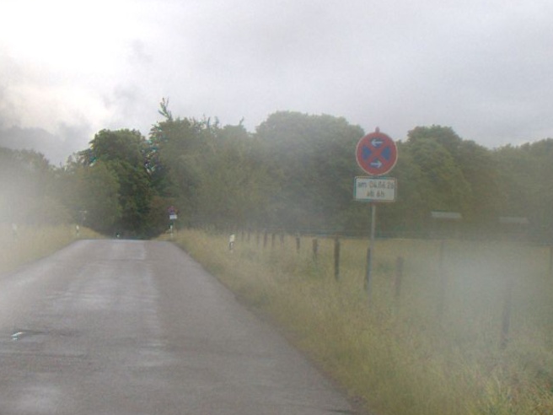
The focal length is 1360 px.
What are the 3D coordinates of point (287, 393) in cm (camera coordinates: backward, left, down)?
(-1247, -10, 162)

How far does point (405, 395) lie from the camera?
12346 millimetres

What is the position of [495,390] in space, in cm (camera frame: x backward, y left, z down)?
(-1015, -161, 129)

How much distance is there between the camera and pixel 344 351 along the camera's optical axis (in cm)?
1594

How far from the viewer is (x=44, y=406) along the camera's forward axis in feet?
36.1

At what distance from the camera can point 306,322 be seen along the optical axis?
20.0 m

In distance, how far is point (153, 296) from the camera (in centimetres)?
2416

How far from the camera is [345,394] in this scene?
1315cm

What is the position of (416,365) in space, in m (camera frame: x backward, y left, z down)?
(-12.11, -1.22, 1.33)

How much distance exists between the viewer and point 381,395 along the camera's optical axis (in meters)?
13.0

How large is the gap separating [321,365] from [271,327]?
404 centimetres

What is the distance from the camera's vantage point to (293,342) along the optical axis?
1772 centimetres

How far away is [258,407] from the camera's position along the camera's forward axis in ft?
37.8
